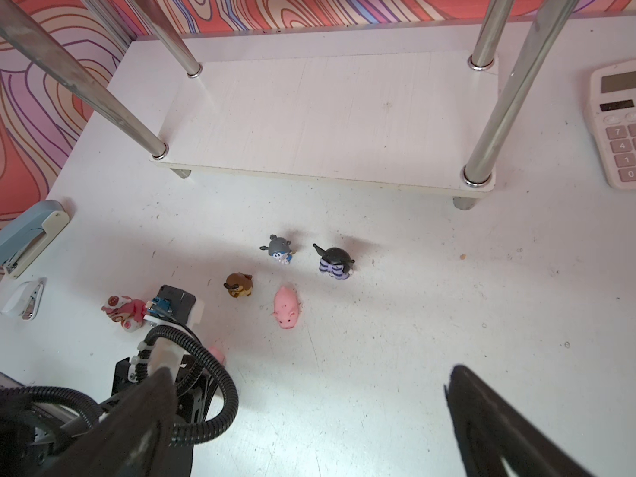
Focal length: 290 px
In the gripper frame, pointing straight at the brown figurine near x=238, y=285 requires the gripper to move down.
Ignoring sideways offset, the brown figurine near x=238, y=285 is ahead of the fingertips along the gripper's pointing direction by 248 mm.
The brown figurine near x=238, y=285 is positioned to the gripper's left.
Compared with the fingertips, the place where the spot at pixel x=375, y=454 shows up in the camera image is lower.
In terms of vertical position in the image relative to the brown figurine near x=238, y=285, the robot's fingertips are further down.
